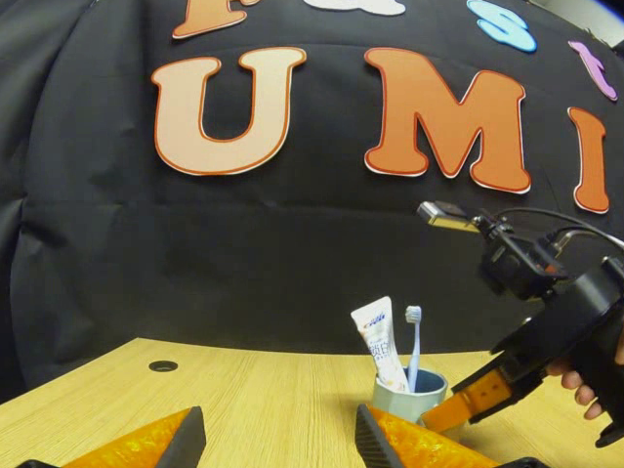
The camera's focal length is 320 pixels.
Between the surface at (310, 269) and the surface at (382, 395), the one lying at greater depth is the surface at (310, 269).
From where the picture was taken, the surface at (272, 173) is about 0.558 meters away.
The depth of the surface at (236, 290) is 0.578 meters.
